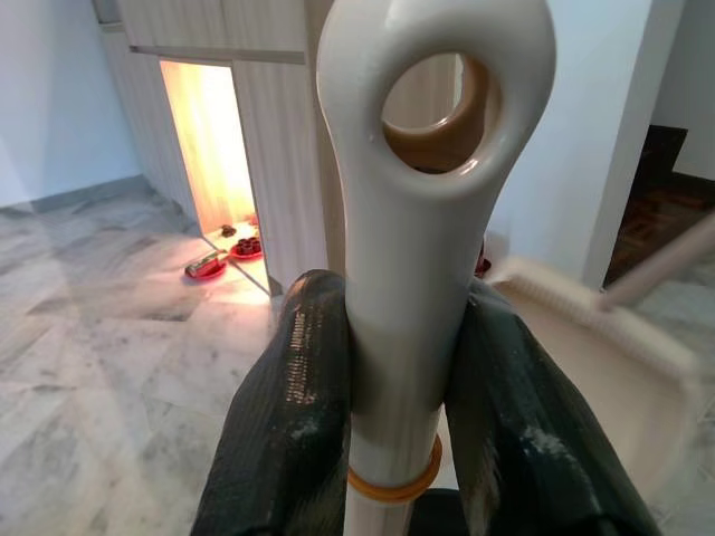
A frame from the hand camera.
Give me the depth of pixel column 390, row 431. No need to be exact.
9 cm from the camera.
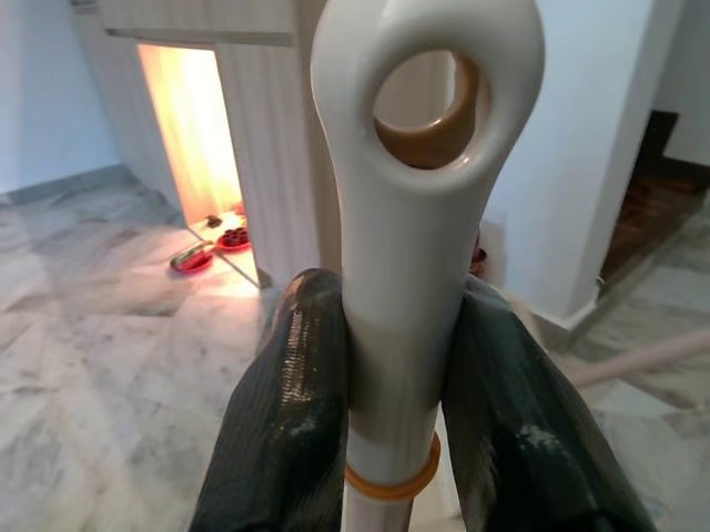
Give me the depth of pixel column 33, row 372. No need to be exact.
119 cm from the camera.
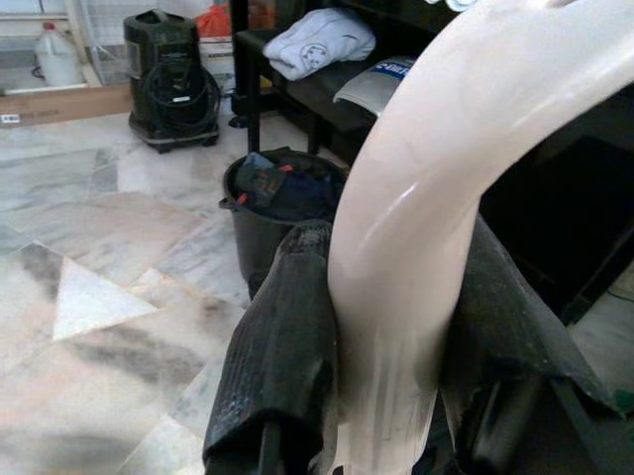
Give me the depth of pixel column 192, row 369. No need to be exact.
83 cm from the camera.
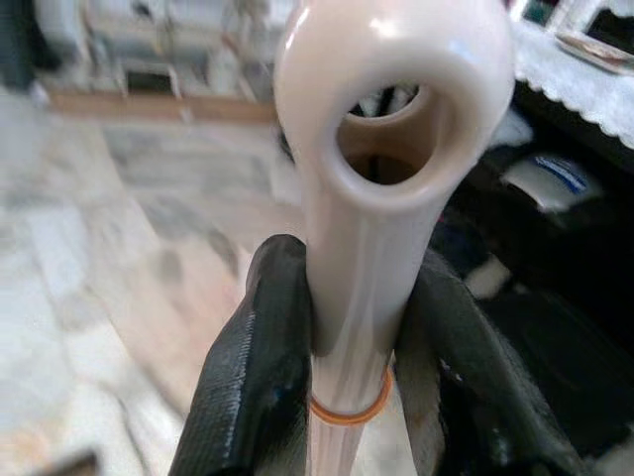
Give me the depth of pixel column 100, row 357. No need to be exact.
90 cm from the camera.
